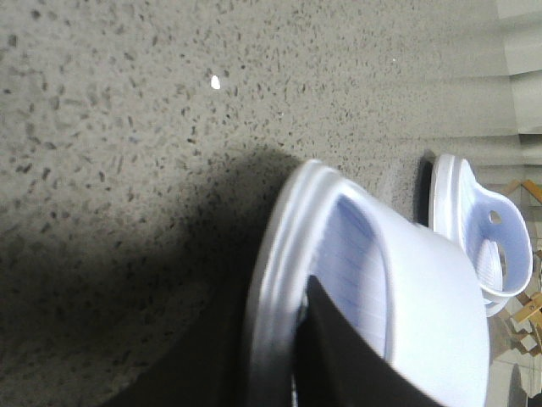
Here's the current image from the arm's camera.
Please tell me the depth of the spot at pixel (318, 256) as seen from the camera. (in cm)
15.0
whether the spot at pixel (247, 295) is farther from the viewer than the spot at pixel (276, 78)
Yes or no?
no
Seen from the camera, which is farther off, the spot at pixel (267, 161) or the spot at pixel (279, 231)?
spot at pixel (267, 161)
Has the spot at pixel (291, 388) got more than 20 cm of space between it and the camera? Yes or no?
no
What depth would a depth sensor at the camera report for the spot at pixel (268, 26) in cm?
15.9
Could you work out the distance between the spot at pixel (247, 295) and the spot at pixel (318, 256) in cm?
5.6
